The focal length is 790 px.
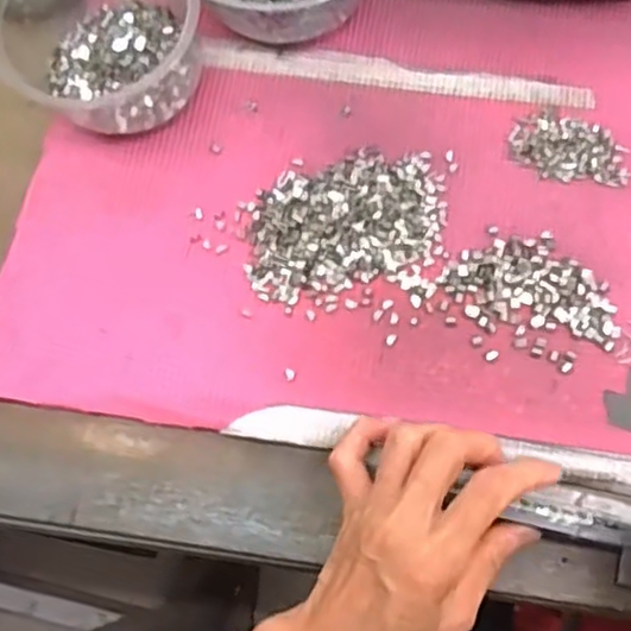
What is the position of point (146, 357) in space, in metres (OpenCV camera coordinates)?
(-0.087, 0.024, 0.447)

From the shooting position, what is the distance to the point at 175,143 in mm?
487

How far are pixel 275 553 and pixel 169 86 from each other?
0.265m

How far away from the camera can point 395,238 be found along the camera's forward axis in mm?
444

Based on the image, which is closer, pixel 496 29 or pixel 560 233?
pixel 560 233

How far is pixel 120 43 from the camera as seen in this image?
485 millimetres

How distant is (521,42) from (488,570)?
12.71 inches

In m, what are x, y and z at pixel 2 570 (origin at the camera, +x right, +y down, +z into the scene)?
(-0.400, 0.340, 1.116)

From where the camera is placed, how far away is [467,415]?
40.8 centimetres

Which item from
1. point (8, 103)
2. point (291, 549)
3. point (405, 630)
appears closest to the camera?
point (405, 630)

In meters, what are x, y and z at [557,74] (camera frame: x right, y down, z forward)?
(0.151, -0.149, 0.478)

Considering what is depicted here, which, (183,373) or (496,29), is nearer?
(183,373)

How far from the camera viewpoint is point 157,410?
0.435 meters

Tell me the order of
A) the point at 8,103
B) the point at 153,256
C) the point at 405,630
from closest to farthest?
1. the point at 405,630
2. the point at 153,256
3. the point at 8,103

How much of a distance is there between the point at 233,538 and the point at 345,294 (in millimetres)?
142

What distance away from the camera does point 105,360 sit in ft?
1.469

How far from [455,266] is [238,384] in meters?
0.134

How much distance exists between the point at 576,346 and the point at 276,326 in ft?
0.537

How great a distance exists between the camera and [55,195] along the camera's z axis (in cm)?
48.8

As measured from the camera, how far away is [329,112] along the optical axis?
0.483 metres

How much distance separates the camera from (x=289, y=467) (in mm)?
420

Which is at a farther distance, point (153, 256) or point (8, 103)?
point (8, 103)

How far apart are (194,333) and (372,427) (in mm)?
120
